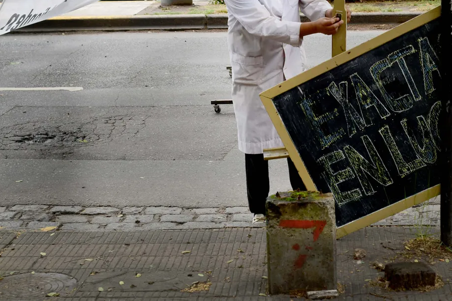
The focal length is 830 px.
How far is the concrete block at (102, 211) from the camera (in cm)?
518.8
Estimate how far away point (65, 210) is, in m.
5.207
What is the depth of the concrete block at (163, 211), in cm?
515.6
